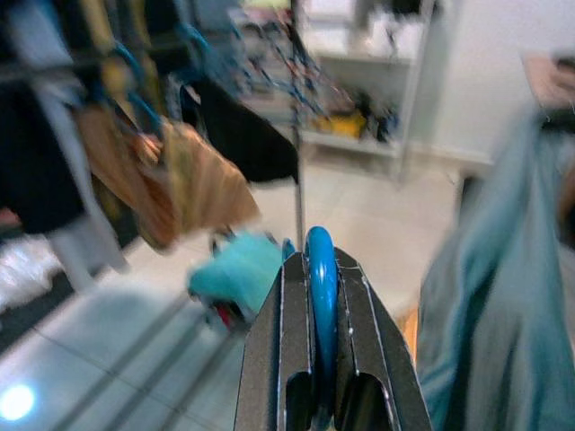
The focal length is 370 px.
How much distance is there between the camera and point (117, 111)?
53.9 centimetres

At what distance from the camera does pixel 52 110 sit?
50.8 cm

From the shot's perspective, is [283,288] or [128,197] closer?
[283,288]

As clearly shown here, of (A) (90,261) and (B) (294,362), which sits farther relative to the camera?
(A) (90,261)

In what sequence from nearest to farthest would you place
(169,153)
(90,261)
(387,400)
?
(387,400) < (169,153) < (90,261)

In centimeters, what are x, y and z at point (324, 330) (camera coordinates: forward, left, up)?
(7.6, -0.7, -2.4)

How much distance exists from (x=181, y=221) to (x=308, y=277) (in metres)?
0.49

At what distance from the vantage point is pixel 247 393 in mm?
66

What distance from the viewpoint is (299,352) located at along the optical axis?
7.0 cm

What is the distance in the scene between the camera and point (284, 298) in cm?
8.0

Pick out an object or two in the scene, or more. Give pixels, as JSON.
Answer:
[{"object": "blue hanger", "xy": [321, 297]}]

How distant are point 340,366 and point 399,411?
0.01 m

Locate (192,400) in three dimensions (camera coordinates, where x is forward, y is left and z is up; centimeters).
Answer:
(97.8, 26.3, -50.1)

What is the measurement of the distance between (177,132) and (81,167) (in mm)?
196

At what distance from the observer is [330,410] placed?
0.09 m

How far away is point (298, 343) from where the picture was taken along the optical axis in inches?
2.81

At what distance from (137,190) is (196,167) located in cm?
11.7

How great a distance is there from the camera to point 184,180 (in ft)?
1.70
